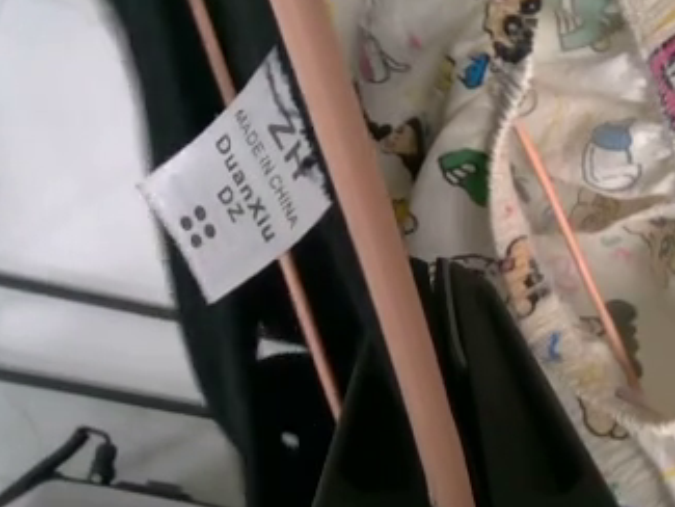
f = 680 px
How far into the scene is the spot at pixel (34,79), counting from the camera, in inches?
roughly 47.7 inches

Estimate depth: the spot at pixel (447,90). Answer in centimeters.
roughly 29.5 centimeters

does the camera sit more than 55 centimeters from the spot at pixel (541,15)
no

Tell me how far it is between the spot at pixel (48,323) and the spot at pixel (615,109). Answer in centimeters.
roughly 104.0 centimeters

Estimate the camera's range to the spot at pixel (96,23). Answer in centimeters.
roughly 125.7 centimeters

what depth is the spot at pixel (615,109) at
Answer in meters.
roughly 0.244 meters

